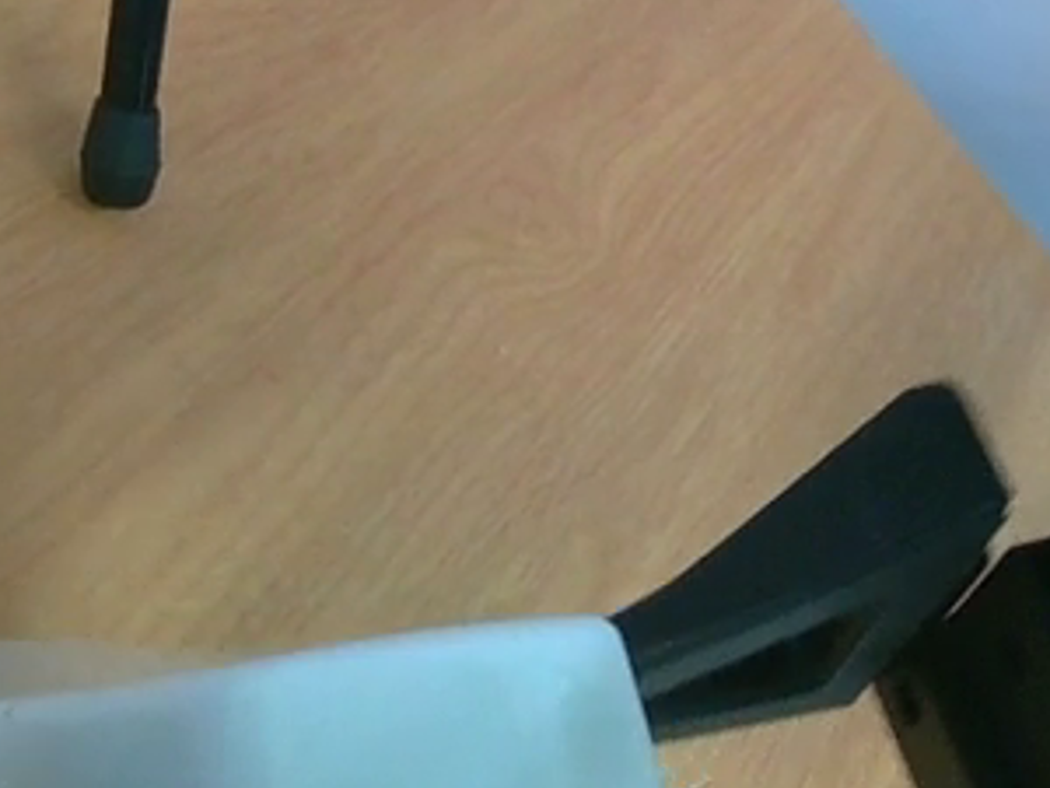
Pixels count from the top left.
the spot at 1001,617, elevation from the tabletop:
6.4 inches
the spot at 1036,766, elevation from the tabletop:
6.3 inches
